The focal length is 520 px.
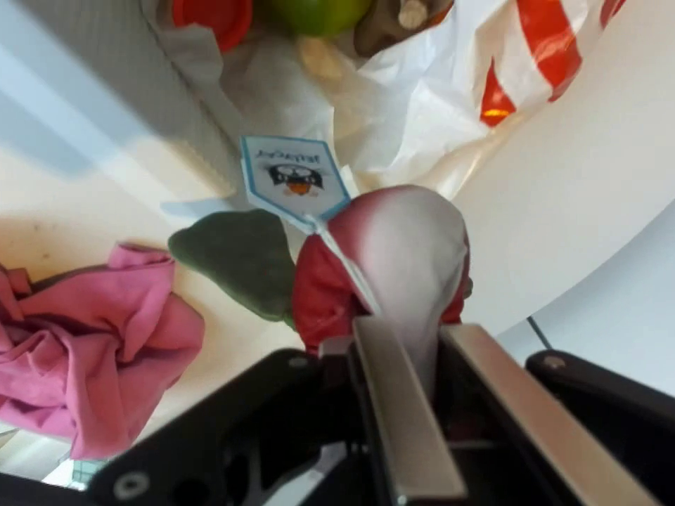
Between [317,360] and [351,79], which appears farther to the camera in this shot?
[351,79]

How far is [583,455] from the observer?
0.280 ft

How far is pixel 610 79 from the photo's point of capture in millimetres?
524

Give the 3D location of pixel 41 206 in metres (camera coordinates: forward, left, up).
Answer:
(0.272, 0.163, 0.025)

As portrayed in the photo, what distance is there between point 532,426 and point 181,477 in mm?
61

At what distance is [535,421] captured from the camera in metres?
0.095

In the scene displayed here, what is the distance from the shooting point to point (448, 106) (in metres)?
0.323

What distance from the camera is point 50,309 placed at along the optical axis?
0.996 ft

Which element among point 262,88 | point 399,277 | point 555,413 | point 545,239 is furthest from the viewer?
point 545,239

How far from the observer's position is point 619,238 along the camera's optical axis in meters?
0.728

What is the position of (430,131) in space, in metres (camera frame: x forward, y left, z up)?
(0.332, -0.058, 0.077)

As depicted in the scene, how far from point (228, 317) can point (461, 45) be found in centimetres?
24.3

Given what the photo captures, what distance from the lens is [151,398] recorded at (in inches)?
13.74

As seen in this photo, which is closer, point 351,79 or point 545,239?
point 351,79

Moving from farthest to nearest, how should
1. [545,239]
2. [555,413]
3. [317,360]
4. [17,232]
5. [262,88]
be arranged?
[545,239] → [262,88] → [17,232] → [317,360] → [555,413]

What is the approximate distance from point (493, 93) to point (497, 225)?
339 mm

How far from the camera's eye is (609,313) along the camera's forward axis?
1.138 metres

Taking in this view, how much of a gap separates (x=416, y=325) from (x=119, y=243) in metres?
0.226

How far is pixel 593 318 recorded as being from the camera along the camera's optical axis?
3.840 feet

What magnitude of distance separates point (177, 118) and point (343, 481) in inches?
9.61

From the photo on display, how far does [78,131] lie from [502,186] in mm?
460

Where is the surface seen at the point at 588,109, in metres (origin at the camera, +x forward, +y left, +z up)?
(0.544, -0.251, 0.145)

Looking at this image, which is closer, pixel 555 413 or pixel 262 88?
pixel 555 413
